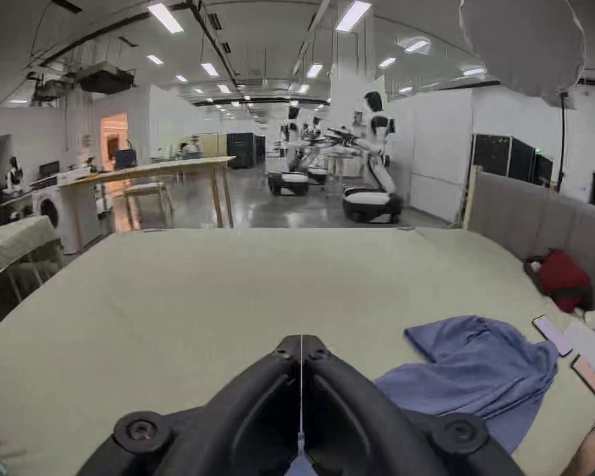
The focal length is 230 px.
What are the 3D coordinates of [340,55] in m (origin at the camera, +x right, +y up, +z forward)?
(1.077, 4.691, 4.555)

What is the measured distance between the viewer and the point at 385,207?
7.884ft

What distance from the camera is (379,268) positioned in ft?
2.30

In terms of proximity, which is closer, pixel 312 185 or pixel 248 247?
pixel 248 247

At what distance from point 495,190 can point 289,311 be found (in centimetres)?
113.6

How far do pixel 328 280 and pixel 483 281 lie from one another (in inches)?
21.18

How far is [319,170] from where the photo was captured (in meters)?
4.78

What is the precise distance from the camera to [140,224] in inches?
99.52

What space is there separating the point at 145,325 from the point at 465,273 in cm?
96.6

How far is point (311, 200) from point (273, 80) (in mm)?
6486

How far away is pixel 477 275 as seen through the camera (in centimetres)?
63.1

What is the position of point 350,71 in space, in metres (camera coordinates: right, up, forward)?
(1.322, 4.253, 4.721)

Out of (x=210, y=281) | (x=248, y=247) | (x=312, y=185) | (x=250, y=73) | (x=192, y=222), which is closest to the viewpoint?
(x=210, y=281)

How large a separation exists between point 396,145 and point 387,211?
1.59m

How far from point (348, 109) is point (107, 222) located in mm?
5571

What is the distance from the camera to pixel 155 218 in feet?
9.01

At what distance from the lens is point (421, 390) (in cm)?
28.9

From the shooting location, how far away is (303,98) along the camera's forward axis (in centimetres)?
744.5

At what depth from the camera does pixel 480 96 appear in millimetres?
4831

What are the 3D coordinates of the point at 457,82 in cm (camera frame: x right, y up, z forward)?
(580.0, 571.5, 565.7)

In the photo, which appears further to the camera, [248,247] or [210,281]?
[248,247]

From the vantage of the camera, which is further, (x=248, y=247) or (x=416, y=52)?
(x=416, y=52)

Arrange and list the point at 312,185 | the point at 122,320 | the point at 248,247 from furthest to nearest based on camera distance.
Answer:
the point at 312,185 > the point at 248,247 > the point at 122,320
